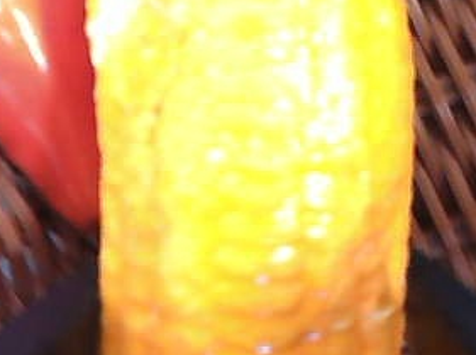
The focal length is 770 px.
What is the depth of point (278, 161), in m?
0.093
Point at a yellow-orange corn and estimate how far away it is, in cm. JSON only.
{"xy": [251, 46], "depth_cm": 9.4}
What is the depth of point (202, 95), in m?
0.094
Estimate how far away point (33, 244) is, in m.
0.136
